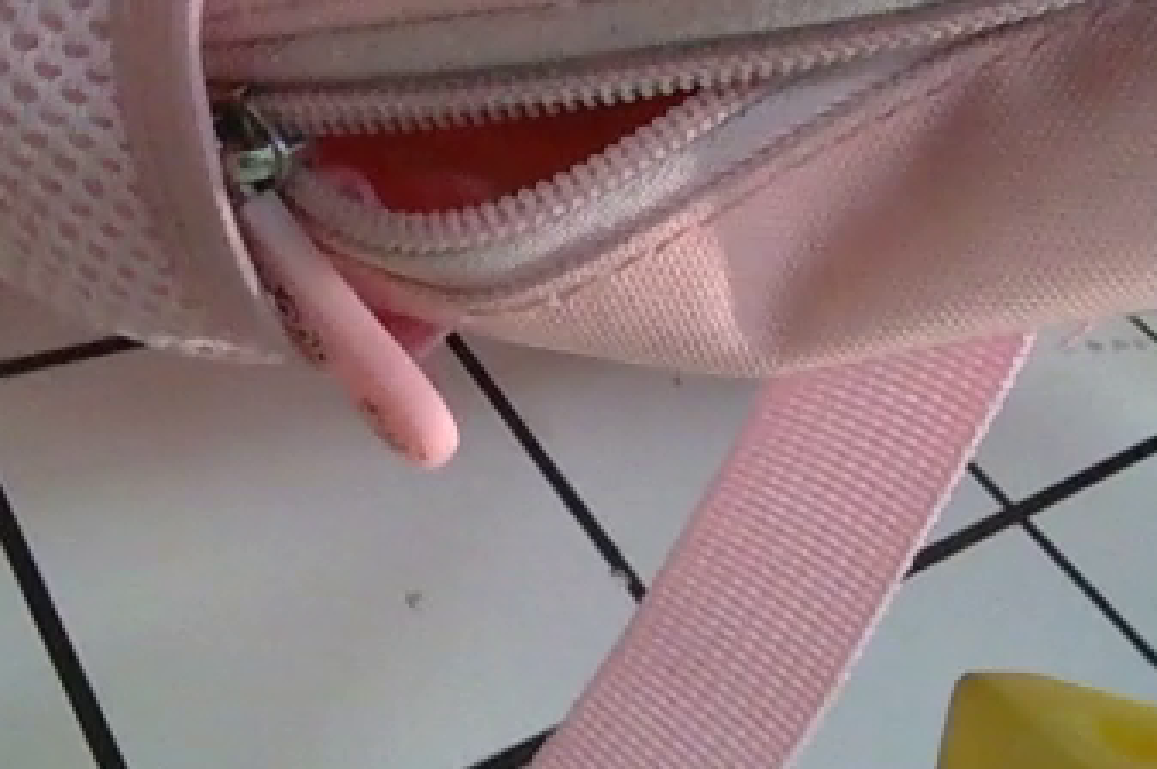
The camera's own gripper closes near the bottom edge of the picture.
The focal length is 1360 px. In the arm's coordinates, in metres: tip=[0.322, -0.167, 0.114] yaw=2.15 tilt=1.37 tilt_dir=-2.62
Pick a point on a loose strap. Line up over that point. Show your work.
Loose strap: pixel (708, 688)
Going straight down, the gripper lands: below the image
Offset right in the image ≈ 0.038 m
Offset up in the image ≈ 0.031 m
Image right, in the arm's axes = (cos(yaw), sin(yaw)) = (cos(2.15), sin(2.15)) = (-0.547, 0.837)
Image up, in the arm's axes = (-sin(yaw), cos(yaw)) = (-0.837, -0.547)
Move = offset right × image right + offset up × image up = 0.038 × (-0.547, 0.837) + 0.031 × (-0.837, -0.547) = (-0.047, 0.015) m
New position = tip + move = (0.322, -0.167) + (-0.047, 0.015) = (0.275, -0.152) m
Length of the move = √((-0.047)² + 0.015²) = 0.049 m
Lined up to begin with (within 0.02 m)? 0.049 ≥ 0.02, so no
